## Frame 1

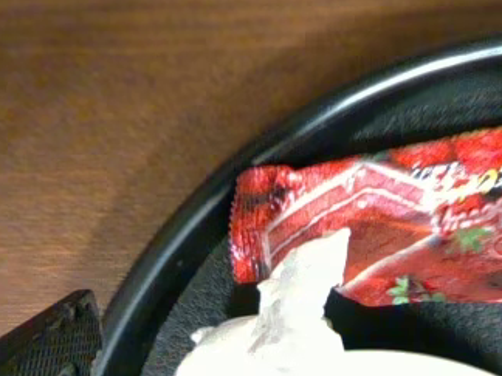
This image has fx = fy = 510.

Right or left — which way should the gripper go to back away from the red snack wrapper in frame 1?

left

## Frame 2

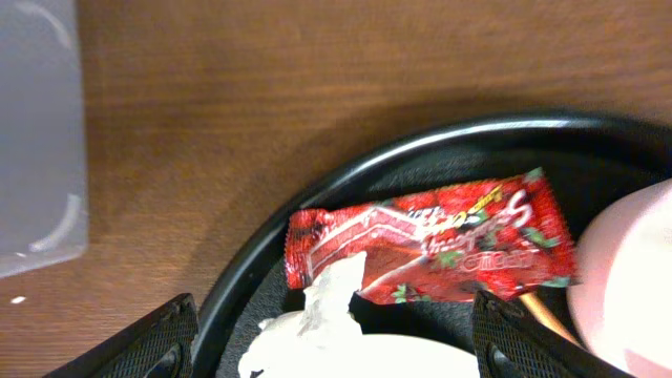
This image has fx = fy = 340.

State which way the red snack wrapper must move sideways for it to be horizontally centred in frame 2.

left

